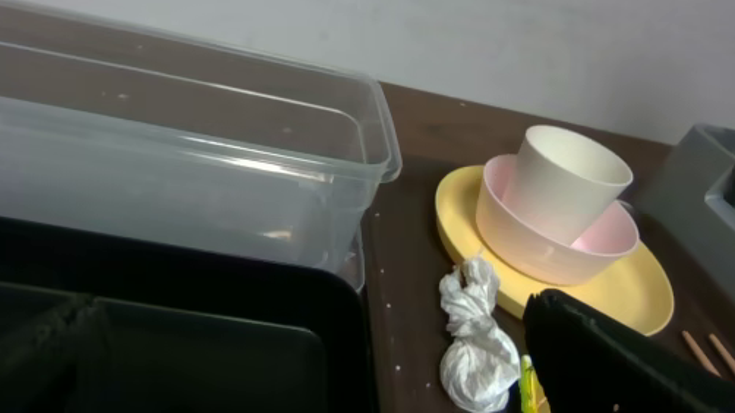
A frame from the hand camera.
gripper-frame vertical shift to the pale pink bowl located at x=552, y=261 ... 5.7 inches down
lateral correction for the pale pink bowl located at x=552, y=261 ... right
